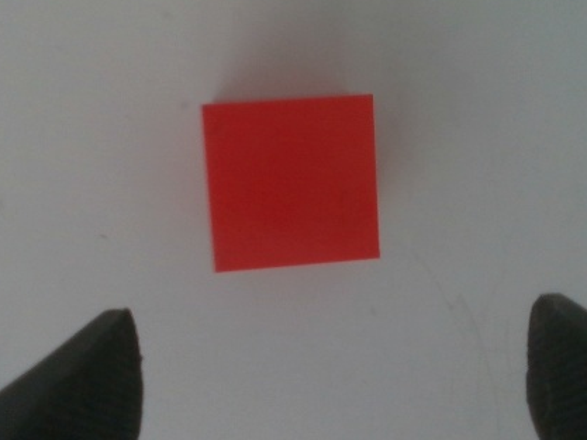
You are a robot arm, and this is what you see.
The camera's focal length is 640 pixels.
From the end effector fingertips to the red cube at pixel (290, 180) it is 7cm.
